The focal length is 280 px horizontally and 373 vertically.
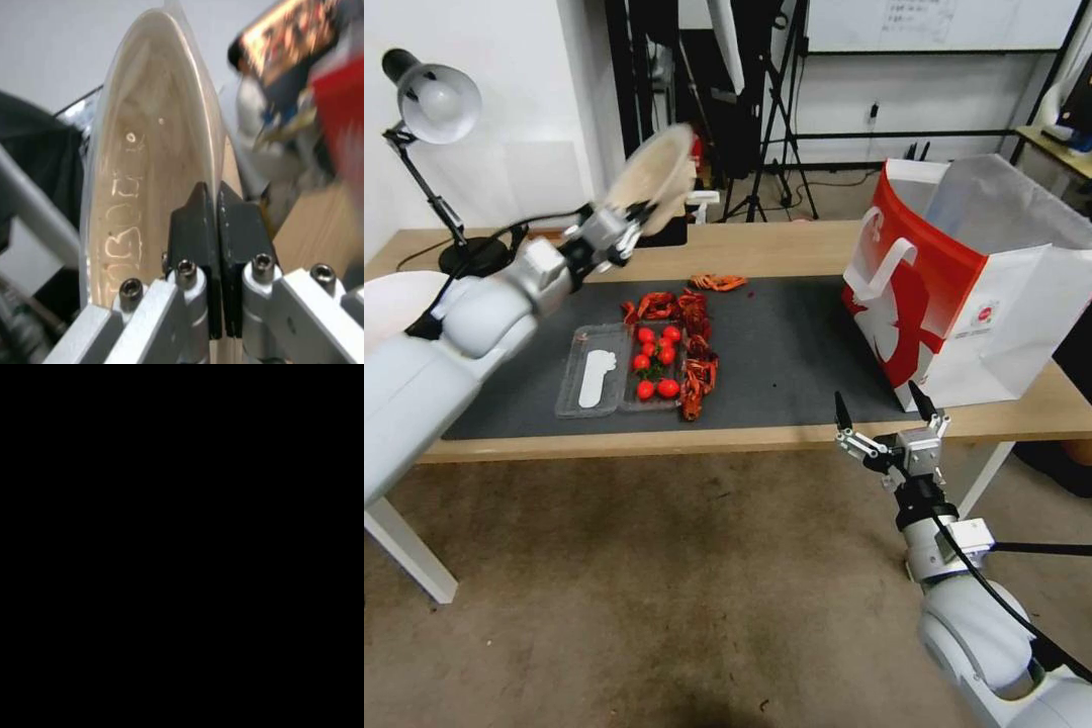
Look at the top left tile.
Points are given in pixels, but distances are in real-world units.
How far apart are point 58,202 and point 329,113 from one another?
90.9 cm

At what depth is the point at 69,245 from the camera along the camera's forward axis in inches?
39.99

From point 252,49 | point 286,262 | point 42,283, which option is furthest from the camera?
point 42,283

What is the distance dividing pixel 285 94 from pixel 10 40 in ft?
7.463

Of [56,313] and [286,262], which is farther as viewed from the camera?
[56,313]

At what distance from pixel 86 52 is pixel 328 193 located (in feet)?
8.290

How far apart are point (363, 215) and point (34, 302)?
7.740 feet

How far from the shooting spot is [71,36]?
2647mm

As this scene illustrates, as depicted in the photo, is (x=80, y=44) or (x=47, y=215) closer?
(x=47, y=215)

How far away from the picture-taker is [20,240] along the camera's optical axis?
7.402 ft

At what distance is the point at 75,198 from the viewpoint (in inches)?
42.39

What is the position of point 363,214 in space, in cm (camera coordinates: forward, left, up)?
(39.5, -25.8, -3.5)

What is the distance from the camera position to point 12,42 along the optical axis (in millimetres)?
2403

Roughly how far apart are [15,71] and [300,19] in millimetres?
2212

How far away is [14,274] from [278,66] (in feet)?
7.233

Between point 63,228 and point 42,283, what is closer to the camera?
point 63,228

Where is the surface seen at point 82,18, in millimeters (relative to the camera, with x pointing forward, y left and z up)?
(2735, 969, 1188)

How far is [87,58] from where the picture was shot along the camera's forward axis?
8.793 ft

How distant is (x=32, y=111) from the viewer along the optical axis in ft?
3.456

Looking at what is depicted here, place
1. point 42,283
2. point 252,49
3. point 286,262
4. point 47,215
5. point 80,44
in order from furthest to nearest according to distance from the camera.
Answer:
point 80,44
point 42,283
point 252,49
point 47,215
point 286,262

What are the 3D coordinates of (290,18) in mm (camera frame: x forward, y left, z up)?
(1425, -556, 630)

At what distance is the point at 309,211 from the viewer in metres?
0.748

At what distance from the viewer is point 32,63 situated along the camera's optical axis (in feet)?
7.998
